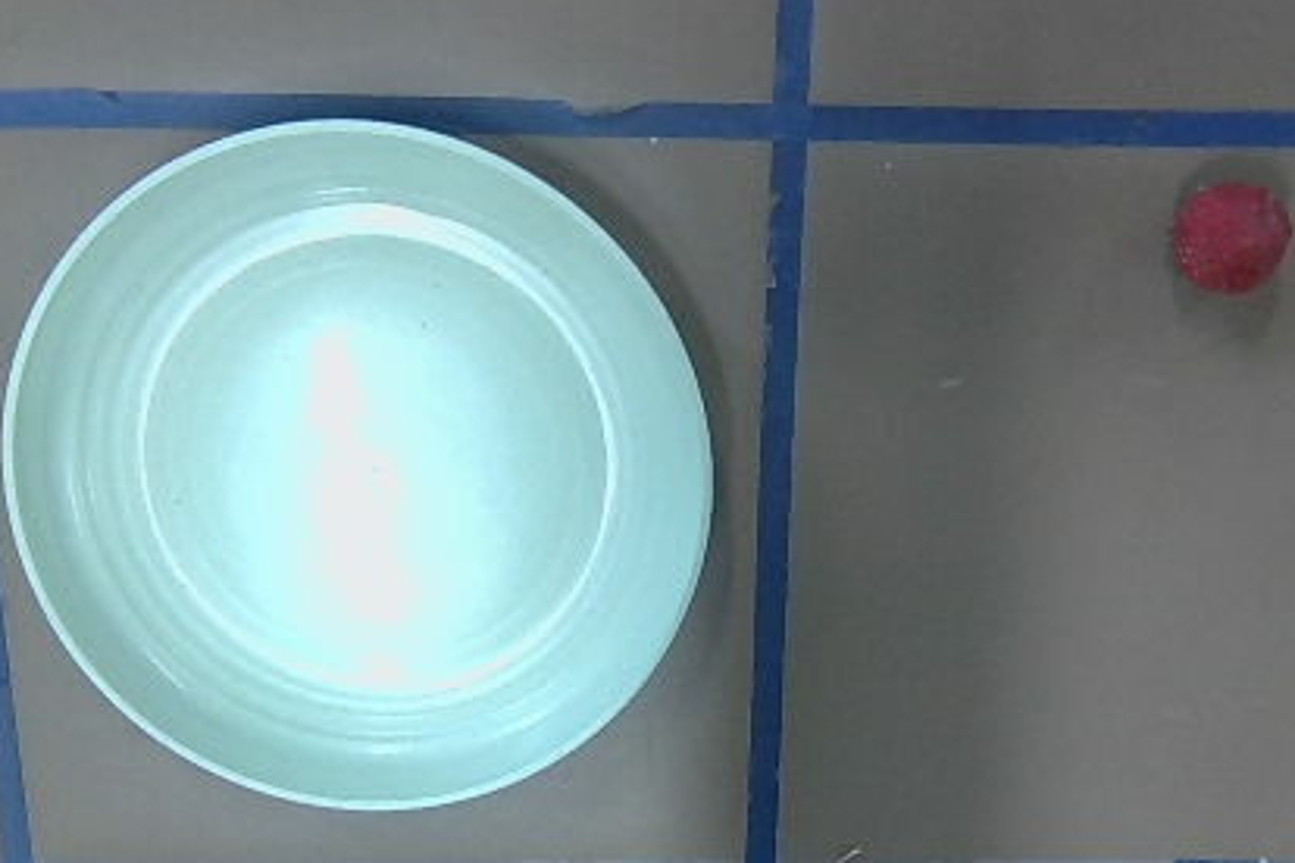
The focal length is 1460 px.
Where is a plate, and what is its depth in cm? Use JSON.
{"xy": [364, 470], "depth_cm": 42.5}
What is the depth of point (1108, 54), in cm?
40.5
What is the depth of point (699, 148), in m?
0.409
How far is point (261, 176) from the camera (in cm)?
39.1
